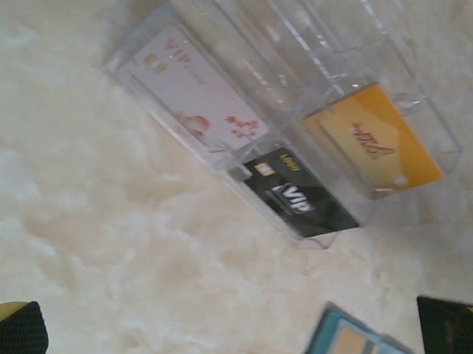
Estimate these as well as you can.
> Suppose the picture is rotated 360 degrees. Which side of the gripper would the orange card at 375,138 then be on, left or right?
right
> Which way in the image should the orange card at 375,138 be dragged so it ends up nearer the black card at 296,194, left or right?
left
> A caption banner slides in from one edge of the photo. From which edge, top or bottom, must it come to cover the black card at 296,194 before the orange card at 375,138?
bottom
